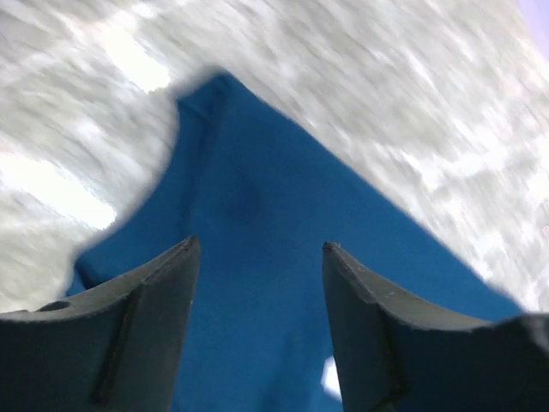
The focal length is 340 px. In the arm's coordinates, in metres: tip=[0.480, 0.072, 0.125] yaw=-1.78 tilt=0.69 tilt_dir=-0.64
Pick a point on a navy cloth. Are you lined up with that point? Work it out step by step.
Navy cloth: pixel (249, 184)
Going straight down, the gripper lands at: (217, 194)
Error right in the image: about 0.024 m
Error up in the image: about 0.007 m
Image right, in the arm's axes = (cos(yaw), sin(yaw)) = (cos(-1.78), sin(-1.78)) = (-0.208, -0.978)
Image up, in the arm's axes = (-sin(yaw), cos(yaw)) = (0.978, -0.208)
Move = error right * image right + error up * image up = 0.024 * (-0.208, -0.978) + 0.007 * (0.978, -0.208) = (0.002, -0.025) m
Target = tip + move = (0.480, 0.072) + (0.002, -0.025) = (0.482, 0.047) m
Distance to move = sqrt(0.002^2 + (-0.025)^2) = 0.025 m
Lined up (within 0.02 m)? 0.025 >= 0.02, so no
